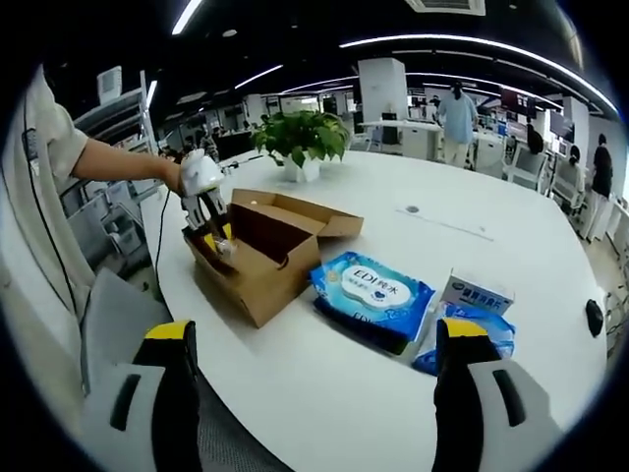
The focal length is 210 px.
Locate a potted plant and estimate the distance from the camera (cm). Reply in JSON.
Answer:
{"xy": [300, 137], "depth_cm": 67.4}

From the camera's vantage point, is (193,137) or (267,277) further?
(193,137)

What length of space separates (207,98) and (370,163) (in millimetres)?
6341

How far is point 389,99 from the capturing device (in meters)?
4.323

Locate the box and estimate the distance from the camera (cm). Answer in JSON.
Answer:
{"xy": [265, 261], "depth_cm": 42.9}

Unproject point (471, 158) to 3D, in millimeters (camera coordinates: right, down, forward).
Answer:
(2146, -1013, 2133)

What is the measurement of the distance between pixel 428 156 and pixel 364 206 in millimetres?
2935

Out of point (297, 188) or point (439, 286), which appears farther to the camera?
point (297, 188)

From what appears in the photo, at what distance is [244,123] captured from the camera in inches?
212.65

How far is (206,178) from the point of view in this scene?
303 mm

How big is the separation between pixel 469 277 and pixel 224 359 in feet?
1.449

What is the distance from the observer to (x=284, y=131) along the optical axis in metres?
0.645

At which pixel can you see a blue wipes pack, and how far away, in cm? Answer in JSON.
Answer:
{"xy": [371, 293], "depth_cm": 27.1}

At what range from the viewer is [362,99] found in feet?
15.422

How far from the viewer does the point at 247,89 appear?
16.340 feet

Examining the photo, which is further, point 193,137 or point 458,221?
point 193,137

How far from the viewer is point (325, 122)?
68.7 centimetres

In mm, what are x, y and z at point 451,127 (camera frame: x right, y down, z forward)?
(1674, -1292, 1907)

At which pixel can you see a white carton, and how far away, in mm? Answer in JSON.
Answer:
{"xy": [479, 293], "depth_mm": 220}

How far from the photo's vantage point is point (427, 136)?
2518 millimetres

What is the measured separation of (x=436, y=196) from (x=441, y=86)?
6551 mm
